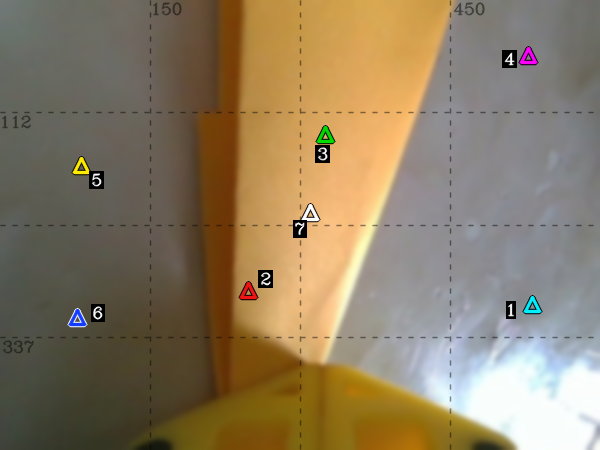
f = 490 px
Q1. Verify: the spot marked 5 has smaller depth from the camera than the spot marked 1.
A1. Yes

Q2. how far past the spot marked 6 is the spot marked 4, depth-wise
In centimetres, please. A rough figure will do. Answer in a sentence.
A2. The front-to-back separation from the spot marked 6 back to the spot marked 4 is 6cm.

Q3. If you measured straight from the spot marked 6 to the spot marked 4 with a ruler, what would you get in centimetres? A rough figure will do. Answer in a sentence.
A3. As the crow flies, the spot marked 6 to the spot marked 4 is 13cm.

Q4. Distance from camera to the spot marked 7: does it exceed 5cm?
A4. Yes

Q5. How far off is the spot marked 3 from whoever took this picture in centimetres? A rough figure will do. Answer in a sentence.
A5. The spot marked 3 appears at a camera distance of 8cm.

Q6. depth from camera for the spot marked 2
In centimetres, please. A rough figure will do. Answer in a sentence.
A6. Along the camera's viewing axis, the spot marked 2 is 8cm out.

